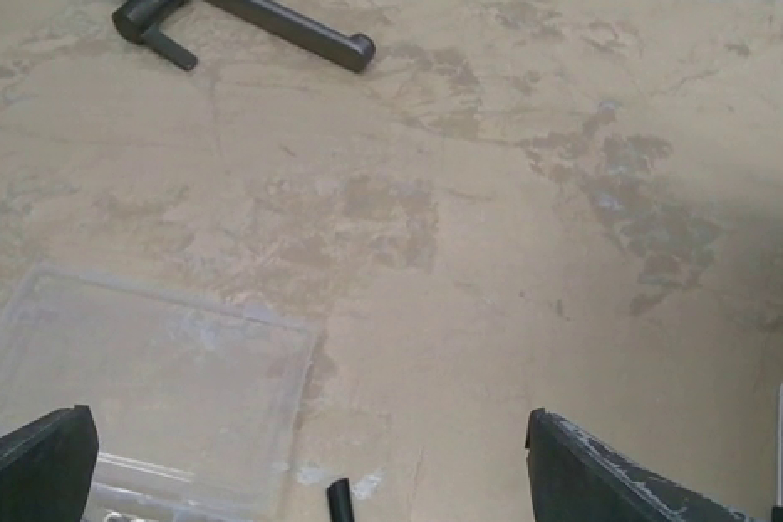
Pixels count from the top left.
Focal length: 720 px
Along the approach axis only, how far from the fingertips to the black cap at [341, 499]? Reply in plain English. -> Counting only the direction the gripper points, the black cap at [341, 499] is ahead of the jaw tips by 12.5 cm.
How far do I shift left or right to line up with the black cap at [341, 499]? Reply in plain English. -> Lining my fingers up with the black cap at [341, 499] takes a sideways move of 0.6 cm right.
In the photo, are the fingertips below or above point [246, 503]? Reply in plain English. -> The fingertips appear above point [246, 503] in the photo.
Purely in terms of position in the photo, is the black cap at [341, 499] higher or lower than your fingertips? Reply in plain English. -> The black cap at [341, 499] is lower in the photo.
